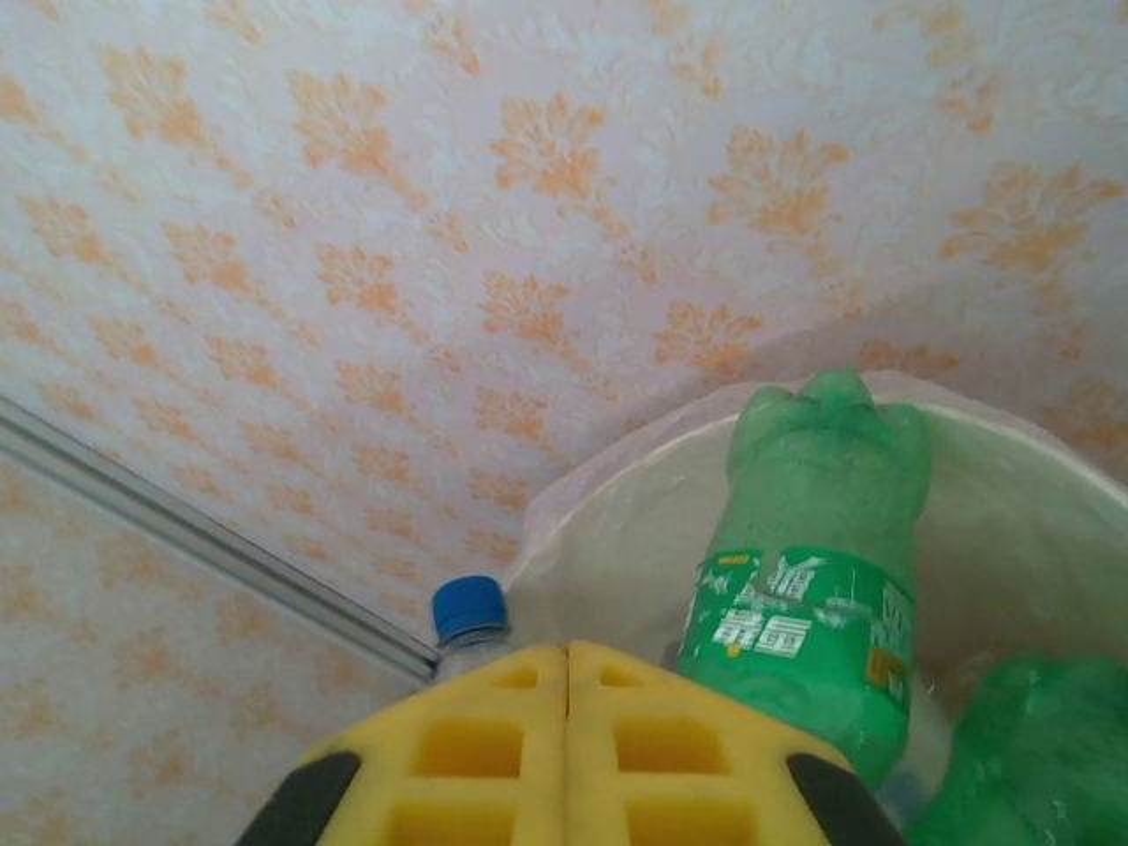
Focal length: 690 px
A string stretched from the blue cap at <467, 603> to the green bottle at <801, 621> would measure 14.5cm.
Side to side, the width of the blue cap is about 2.9cm.
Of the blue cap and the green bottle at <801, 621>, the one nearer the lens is the green bottle.
